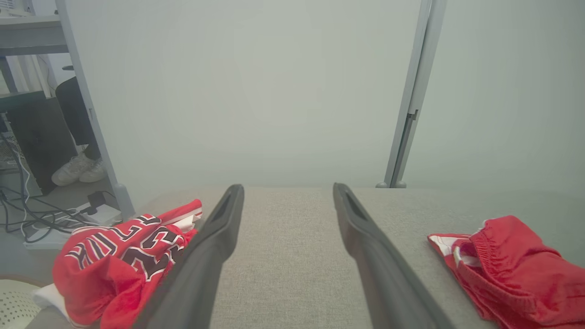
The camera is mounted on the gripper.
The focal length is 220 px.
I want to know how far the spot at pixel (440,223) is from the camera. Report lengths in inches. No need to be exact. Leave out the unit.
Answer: 15
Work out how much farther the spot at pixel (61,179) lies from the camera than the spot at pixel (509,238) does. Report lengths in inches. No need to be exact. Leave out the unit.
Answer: 38
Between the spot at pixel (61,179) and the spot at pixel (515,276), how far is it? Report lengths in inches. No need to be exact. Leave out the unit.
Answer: 74
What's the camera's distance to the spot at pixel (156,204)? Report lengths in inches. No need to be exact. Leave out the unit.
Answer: 19
